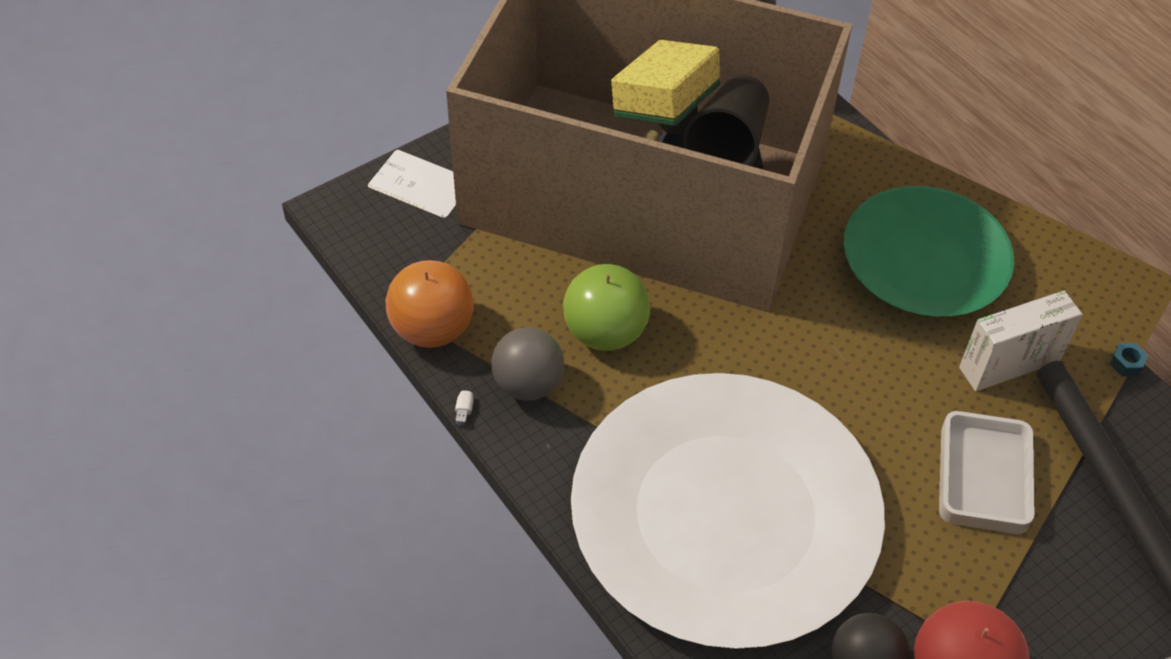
The estimated depth of the card at (x=416, y=183) from the camera is 139cm.
The ball at (x=528, y=364) lies at roughly 120cm from the camera.
From the lens, the box at (x=1020, y=340) is about 121cm away.
Relative to the camera, the sponge at (x=666, y=82) sits at a depth of 123cm.
The z-distance from the camera to point (x=442, y=115) is 249cm.
